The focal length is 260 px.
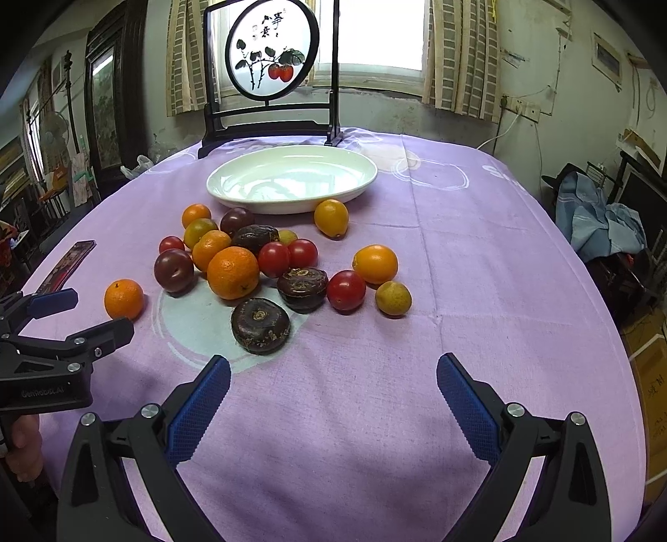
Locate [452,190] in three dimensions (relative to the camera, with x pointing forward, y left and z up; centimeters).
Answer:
(37.3, -19.3, 15.4)

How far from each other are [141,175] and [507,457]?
0.74 meters

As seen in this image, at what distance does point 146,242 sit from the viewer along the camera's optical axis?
0.28m

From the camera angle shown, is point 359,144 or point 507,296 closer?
point 507,296

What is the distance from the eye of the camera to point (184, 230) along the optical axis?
292 mm

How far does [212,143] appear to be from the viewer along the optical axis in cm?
57.3

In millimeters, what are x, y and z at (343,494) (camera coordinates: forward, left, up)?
(107, -5, -117)

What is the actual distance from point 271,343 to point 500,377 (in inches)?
6.73

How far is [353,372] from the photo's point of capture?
0.17 m

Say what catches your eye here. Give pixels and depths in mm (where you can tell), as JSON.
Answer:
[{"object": "phone", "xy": [67, 265]}, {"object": "empty white oval plate", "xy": [267, 202], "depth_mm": 262}, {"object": "brown water chestnut", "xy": [261, 326]}, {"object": "black-framed round painted screen", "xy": [271, 75], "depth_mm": 444}]

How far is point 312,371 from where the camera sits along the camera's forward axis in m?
0.17

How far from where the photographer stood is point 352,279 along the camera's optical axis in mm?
194

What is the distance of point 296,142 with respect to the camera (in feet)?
1.85

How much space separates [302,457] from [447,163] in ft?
1.81

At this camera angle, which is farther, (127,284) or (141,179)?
(141,179)

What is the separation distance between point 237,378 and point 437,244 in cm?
24.2

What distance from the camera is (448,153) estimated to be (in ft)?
1.69
